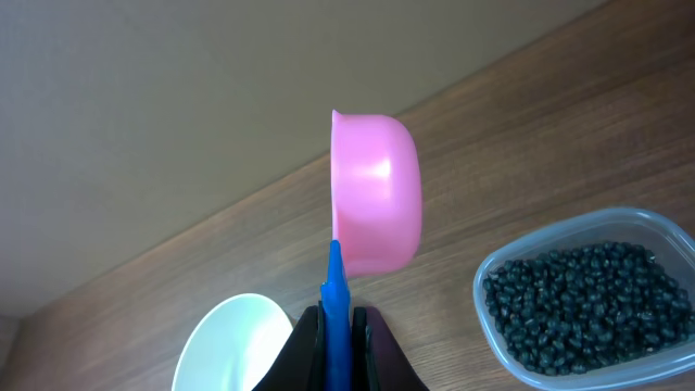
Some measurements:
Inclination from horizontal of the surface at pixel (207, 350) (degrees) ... 75
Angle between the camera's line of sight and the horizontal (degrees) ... 49
